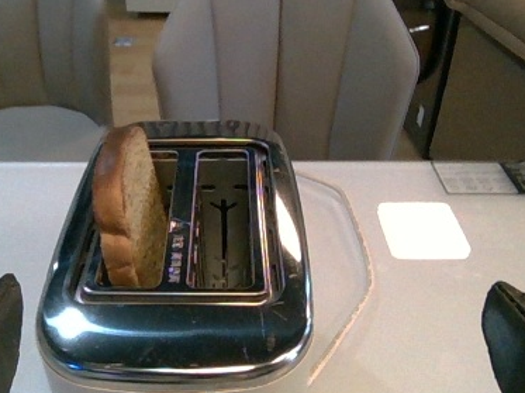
Q1. Tell me the horizontal and vertical moves to align the end effector with the toaster at (179, 350).
a. left by 2.1 centimeters, up by 14.3 centimeters
b. right by 2.1 centimeters, down by 14.3 centimeters
c. left by 2.1 centimeters, down by 14.3 centimeters
d. right by 2.1 centimeters, up by 14.3 centimeters
A1. c. left by 2.1 centimeters, down by 14.3 centimeters

Q2. How far must the jaws travel forward to reach the level of the bread at (130, 203)?
a. 21.0 centimeters
b. 31.6 centimeters
A2. a. 21.0 centimeters

Q3. Give me the depth of the toaster at (179, 350).
a. 18.8 centimeters
b. 27.5 centimeters
A3. b. 27.5 centimeters

Q4. Relative to the TCP, is the bread at (130, 203) off to the right?
a. No
b. Yes
A4. a. No

